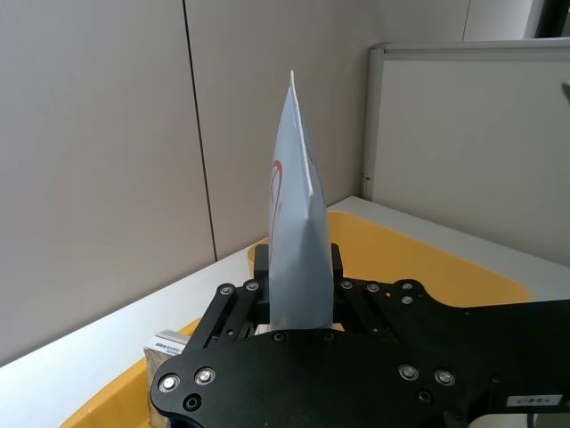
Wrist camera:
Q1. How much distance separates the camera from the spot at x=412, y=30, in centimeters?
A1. About 95.4 cm from the camera.

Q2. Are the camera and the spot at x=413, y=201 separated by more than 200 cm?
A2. Nope.

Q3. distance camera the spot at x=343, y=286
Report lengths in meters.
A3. Roughly 0.156 m.

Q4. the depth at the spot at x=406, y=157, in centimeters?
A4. Looks like 83.6 cm.

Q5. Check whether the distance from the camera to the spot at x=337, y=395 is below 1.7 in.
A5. Nope.

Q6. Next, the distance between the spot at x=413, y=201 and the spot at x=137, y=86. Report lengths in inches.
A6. The distance is about 26.1 in.

